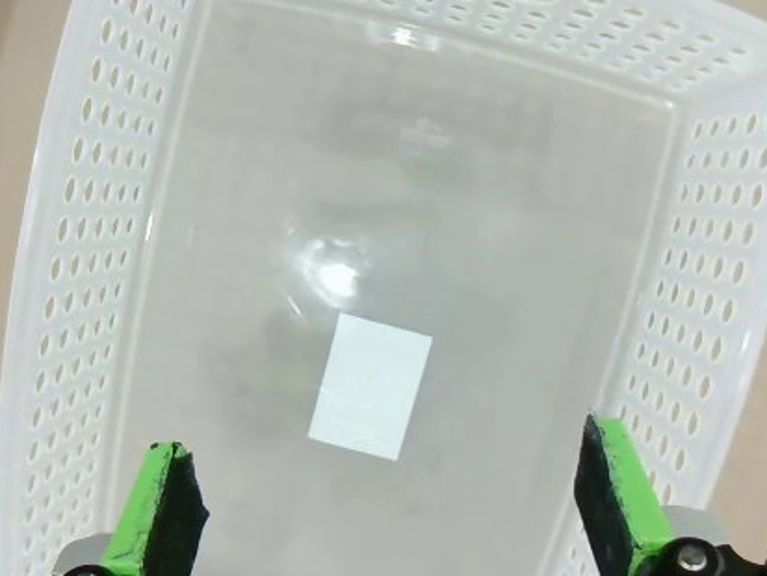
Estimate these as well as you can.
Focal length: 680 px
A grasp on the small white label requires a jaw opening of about 0.036 m.
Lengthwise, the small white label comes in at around 0.051 m.
